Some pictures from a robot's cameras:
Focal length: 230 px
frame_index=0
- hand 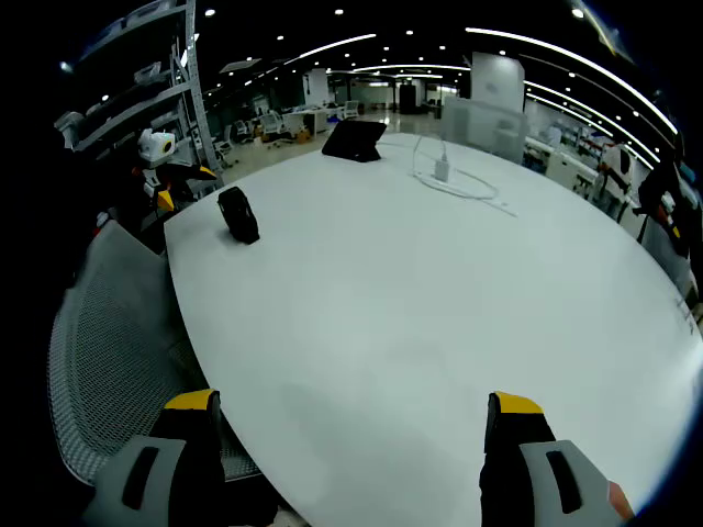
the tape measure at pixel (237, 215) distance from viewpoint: 36 cm
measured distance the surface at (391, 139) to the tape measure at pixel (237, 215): 72 cm
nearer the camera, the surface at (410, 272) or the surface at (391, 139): The surface at (410, 272)
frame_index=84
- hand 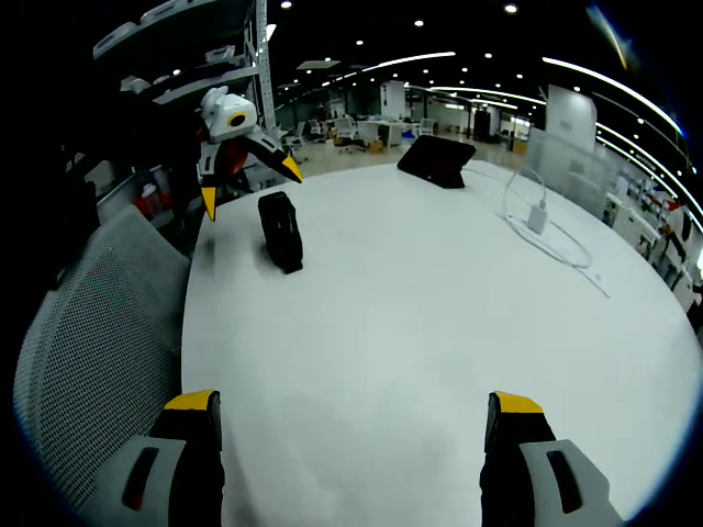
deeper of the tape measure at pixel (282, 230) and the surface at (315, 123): The surface at (315, 123)
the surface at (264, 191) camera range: 62 cm
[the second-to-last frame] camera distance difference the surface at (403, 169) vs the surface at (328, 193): 9 cm
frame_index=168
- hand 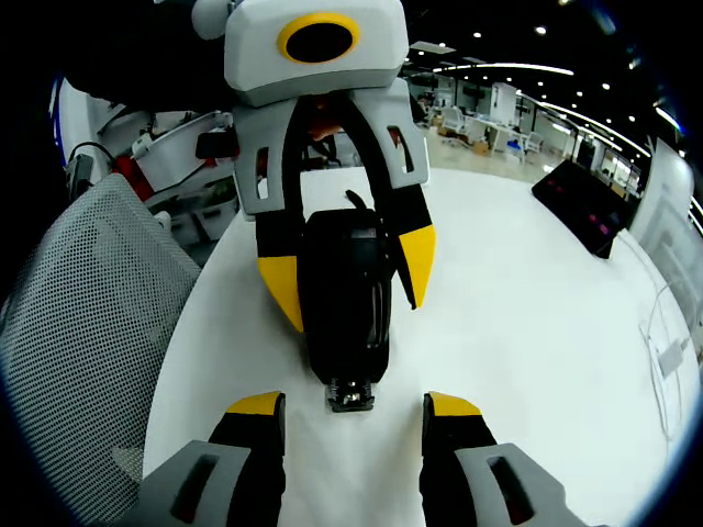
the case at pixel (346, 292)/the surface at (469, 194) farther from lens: The surface at (469, 194)
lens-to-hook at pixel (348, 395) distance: 12 cm
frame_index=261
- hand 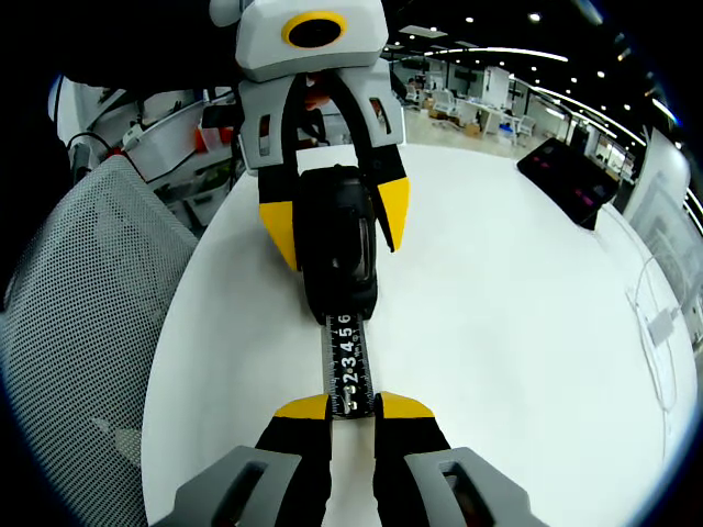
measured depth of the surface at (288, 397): 13 cm
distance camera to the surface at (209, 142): 84 cm
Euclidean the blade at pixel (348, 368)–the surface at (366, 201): 10 cm
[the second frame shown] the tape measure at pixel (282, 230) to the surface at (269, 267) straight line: 5 cm
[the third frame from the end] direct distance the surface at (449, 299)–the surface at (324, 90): 653 cm
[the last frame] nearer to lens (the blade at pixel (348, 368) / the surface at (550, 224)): The blade at pixel (348, 368)
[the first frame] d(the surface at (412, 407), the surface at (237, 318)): 21 cm
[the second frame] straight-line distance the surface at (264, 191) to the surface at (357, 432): 67 cm
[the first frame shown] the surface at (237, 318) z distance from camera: 25 cm
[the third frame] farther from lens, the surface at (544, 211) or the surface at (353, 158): The surface at (353, 158)
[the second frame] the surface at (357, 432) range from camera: 14 cm
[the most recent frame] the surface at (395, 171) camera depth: 13 cm
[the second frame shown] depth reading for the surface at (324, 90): 451 cm
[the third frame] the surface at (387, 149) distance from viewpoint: 10 cm
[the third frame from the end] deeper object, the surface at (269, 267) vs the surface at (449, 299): The surface at (269, 267)
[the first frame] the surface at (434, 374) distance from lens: 19 cm
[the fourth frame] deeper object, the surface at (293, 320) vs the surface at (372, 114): The surface at (293, 320)
